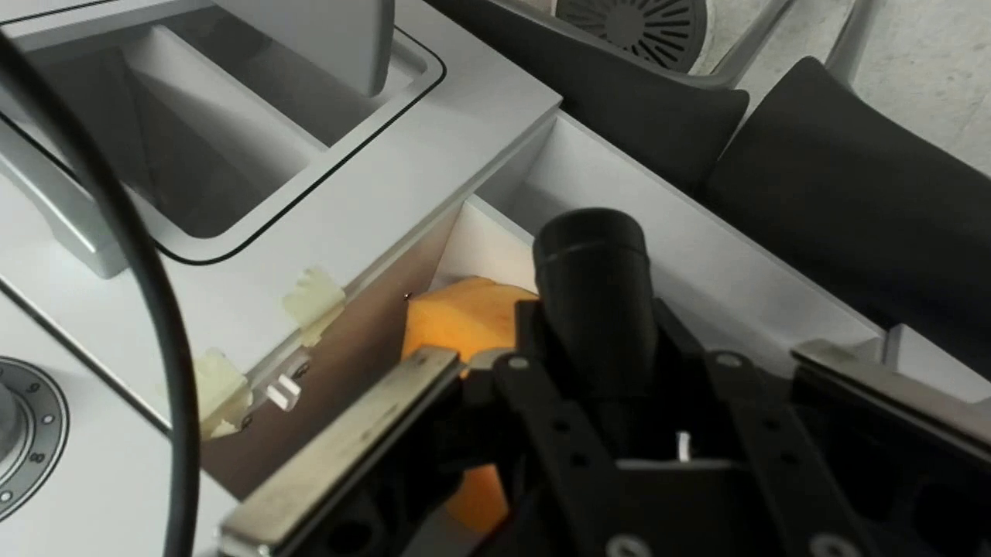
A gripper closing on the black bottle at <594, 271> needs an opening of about 0.028 m.
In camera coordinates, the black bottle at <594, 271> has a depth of 0.145 m.
